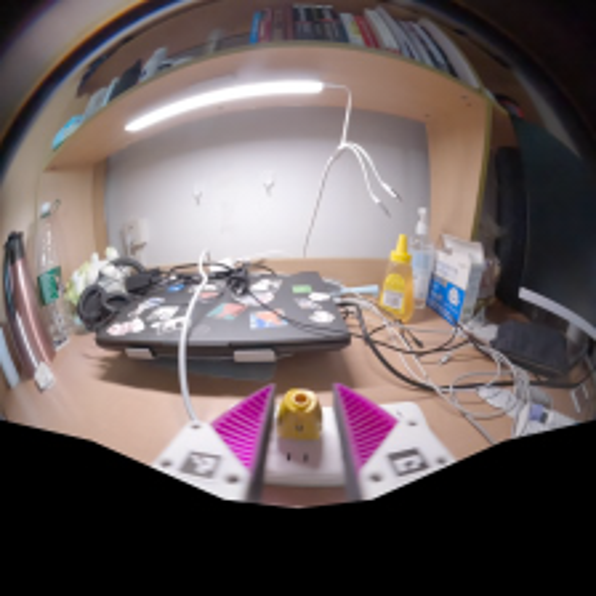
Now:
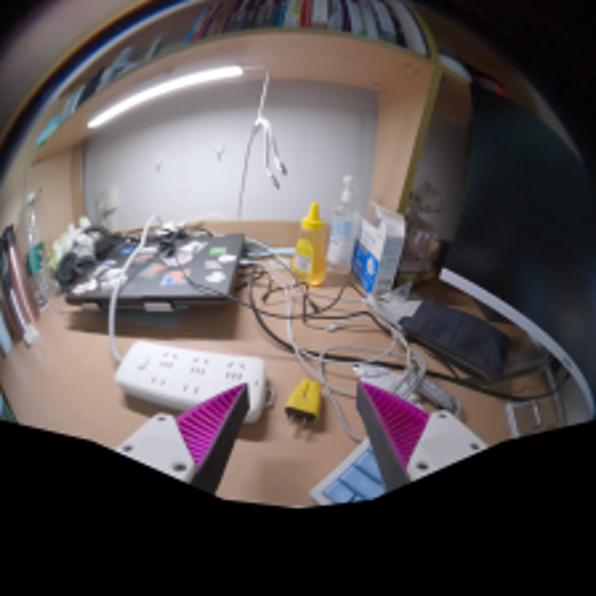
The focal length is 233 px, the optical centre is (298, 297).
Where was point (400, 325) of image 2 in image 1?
[494, 348]
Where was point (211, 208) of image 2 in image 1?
[261, 247]
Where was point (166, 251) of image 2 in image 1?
[239, 288]
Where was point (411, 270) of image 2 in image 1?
[481, 296]
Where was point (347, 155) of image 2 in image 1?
[396, 190]
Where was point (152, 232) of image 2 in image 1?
[206, 269]
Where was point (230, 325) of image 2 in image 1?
[341, 373]
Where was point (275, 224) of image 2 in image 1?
[345, 262]
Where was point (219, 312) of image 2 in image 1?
[320, 359]
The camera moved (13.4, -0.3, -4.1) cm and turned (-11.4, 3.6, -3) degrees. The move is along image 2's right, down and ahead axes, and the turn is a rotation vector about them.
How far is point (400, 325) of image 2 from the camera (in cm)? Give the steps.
Match in image 1: (494, 348)
Lens distortion: too large to triangulate
Depth ≈ 33.9 cm
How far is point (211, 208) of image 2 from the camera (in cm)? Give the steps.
Match in image 1: (261, 247)
Lens distortion: too large to triangulate
Depth ≈ 65.7 cm
